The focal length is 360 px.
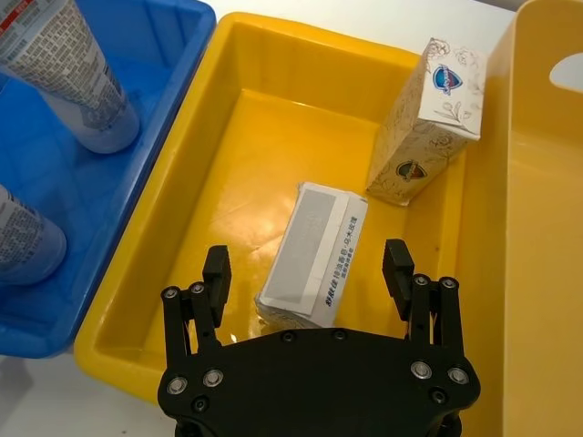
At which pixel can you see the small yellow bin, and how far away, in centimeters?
(163, 228), 21.0 centimeters

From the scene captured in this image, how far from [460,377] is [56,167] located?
28.8 cm

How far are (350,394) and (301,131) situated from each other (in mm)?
222

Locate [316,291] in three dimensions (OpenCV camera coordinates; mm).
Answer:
(9, 30, 142)

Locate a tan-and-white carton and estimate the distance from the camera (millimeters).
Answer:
(315,248), 148 millimeters

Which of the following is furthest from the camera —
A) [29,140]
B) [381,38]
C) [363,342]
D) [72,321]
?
[381,38]

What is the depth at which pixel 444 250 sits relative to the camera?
0.196 meters

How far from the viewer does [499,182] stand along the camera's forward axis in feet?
0.553

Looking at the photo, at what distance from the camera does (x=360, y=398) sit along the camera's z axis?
10.2 cm

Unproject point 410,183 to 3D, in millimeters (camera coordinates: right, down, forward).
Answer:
(79, -23, 240)

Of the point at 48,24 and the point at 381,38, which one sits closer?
the point at 48,24

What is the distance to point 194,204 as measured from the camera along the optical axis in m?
0.256

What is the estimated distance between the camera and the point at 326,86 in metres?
0.270

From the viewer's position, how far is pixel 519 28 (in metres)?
0.218

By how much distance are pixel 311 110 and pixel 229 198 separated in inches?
3.99

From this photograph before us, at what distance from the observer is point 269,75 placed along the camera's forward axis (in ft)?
0.898

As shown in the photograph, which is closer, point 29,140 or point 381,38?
point 29,140

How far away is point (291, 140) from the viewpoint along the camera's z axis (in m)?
0.286

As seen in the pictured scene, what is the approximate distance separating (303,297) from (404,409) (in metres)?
0.055
